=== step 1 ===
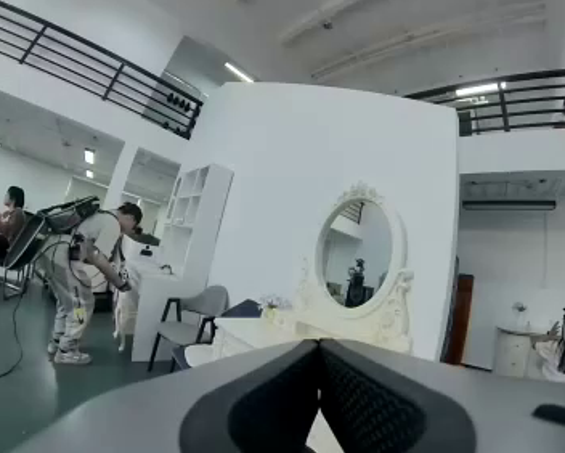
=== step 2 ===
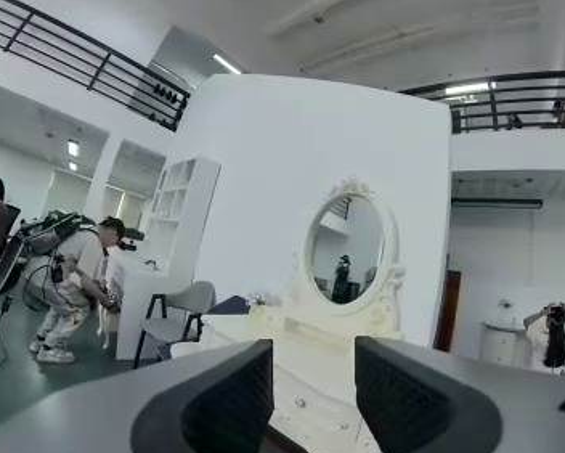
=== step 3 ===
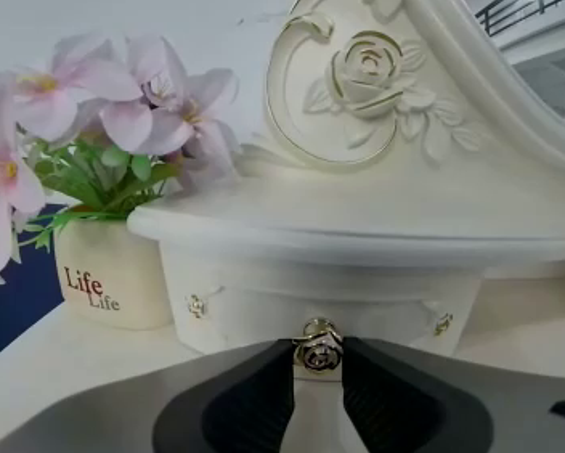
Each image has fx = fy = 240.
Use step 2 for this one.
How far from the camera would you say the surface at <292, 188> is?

About 159 cm

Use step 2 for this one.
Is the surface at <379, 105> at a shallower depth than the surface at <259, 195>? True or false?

True

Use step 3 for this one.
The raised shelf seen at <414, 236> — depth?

About 8 cm

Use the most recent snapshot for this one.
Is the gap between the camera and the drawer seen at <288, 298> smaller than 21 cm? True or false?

True

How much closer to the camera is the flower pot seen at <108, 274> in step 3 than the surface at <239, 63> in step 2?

463 cm

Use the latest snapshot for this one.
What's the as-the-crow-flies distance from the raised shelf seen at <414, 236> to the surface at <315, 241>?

About 4 cm

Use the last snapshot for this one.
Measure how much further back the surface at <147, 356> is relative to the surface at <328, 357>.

About 3 cm

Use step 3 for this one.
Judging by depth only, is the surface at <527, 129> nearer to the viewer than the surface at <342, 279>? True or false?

False

